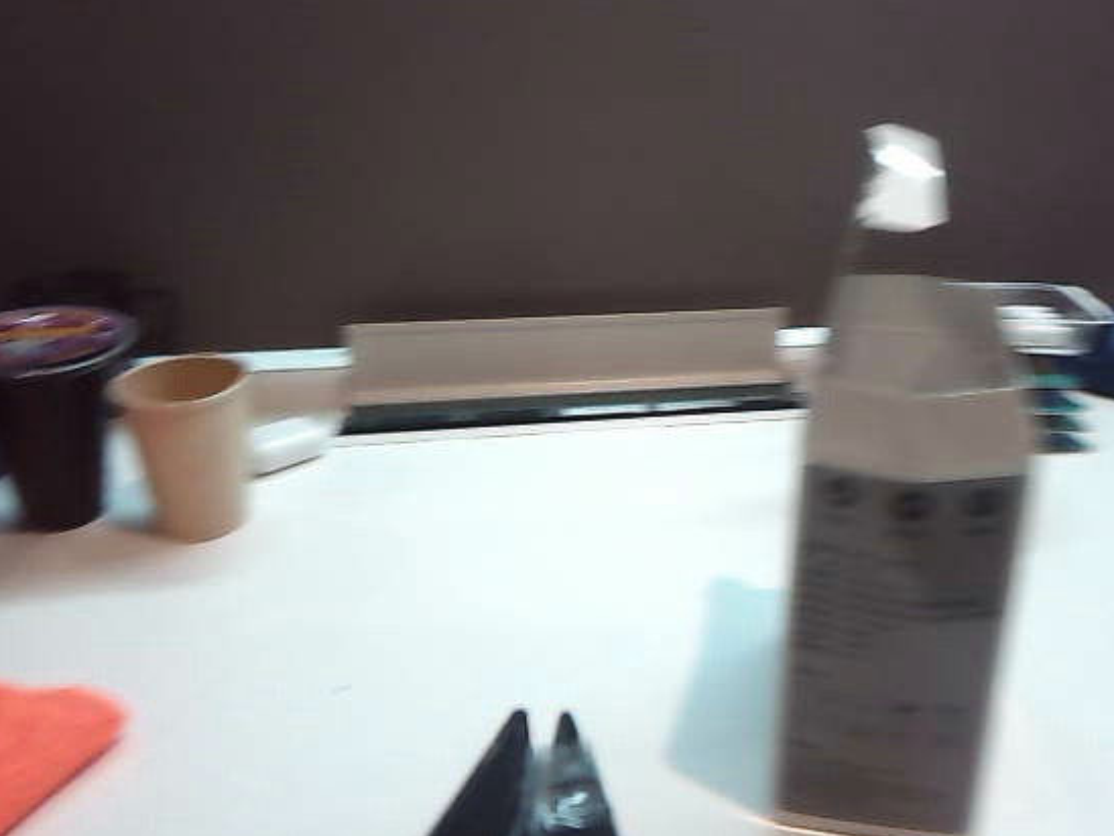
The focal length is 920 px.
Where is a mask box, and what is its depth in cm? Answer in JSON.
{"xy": [909, 558], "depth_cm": 30.8}
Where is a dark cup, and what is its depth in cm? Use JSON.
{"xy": [43, 411], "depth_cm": 51.4}
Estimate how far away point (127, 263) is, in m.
0.735
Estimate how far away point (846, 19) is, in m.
0.751
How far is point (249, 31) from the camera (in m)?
0.683
